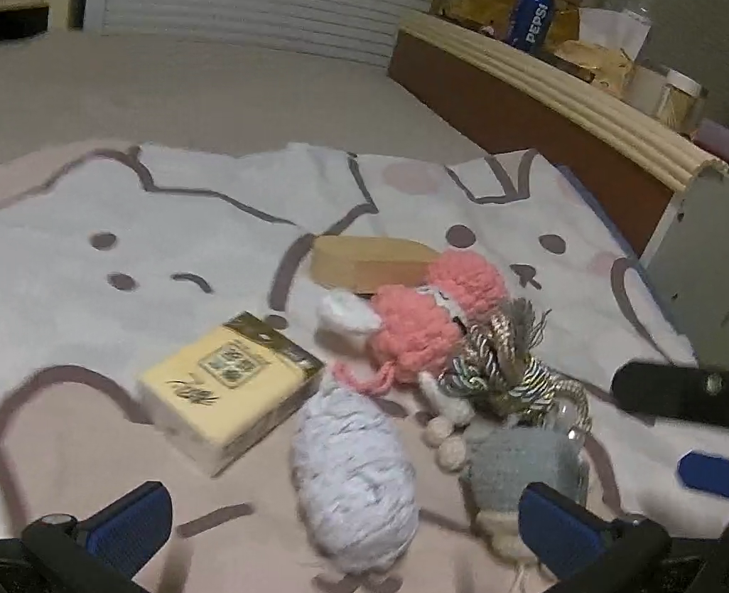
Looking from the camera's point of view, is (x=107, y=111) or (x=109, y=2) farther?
(x=109, y=2)

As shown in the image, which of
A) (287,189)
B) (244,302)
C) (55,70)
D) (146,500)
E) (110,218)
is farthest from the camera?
(55,70)

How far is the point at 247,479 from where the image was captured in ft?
0.703

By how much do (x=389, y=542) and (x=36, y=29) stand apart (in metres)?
1.088

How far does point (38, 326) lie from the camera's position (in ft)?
0.821

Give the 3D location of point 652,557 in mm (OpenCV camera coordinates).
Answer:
(51, 43, 74)

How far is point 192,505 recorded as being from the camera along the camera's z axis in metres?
0.196

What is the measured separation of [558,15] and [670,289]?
0.521m

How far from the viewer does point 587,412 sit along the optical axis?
0.272 m

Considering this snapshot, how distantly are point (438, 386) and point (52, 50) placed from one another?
85.7 centimetres

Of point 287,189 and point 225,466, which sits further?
point 287,189

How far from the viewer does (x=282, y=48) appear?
98.2 centimetres

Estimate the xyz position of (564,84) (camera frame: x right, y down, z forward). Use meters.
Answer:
(0.219, -0.238, 0.526)

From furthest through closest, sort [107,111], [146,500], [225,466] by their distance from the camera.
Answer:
[107,111] > [225,466] > [146,500]

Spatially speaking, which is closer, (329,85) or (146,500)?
(146,500)

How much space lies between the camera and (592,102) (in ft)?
1.572

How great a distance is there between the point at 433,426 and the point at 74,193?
316mm

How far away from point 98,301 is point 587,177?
0.449 meters

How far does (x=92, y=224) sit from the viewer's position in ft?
1.100

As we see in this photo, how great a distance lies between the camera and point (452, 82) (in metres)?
0.760

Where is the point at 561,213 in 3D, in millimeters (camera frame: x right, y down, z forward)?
(177, -78, 455)

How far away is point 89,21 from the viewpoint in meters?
0.835

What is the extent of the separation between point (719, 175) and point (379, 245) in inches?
11.96
